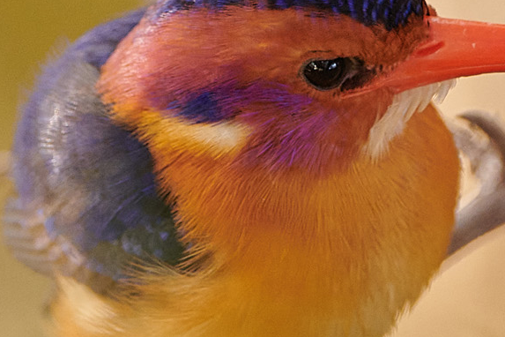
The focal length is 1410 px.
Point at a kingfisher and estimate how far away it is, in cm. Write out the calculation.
Pixel: (252, 172)
Opposite edges: (56, 331), (453, 19)
Size in pixels = sqrt((453 - 56)^2 + (331 - 19)^2) = 505 px
Actual size ≈ 5.0 cm
Depth = focal length * actual size / size in pixels = 1410 * 5.0 / 505 = 14.0 cm
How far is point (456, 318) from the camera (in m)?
0.17
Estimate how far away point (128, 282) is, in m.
0.15
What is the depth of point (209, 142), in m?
0.14
